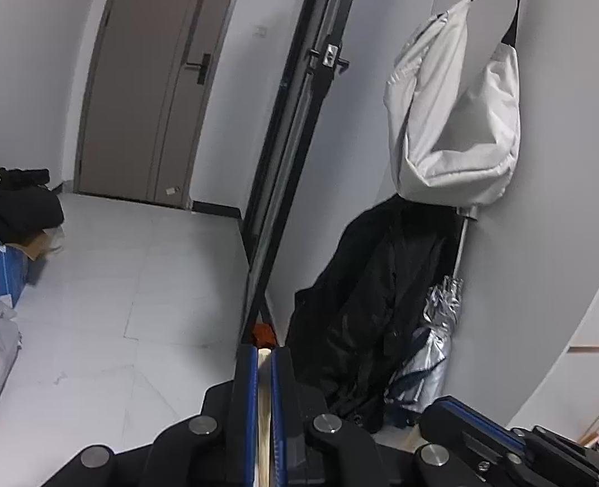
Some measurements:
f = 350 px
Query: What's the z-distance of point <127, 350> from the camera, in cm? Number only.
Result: 97.6
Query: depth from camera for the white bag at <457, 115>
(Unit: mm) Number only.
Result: 429
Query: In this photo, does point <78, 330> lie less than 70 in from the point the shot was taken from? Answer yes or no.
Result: Yes
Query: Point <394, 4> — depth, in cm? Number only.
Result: 72.1
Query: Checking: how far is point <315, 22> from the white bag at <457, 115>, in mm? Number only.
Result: 1637
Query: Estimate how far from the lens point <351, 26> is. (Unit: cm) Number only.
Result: 91.4
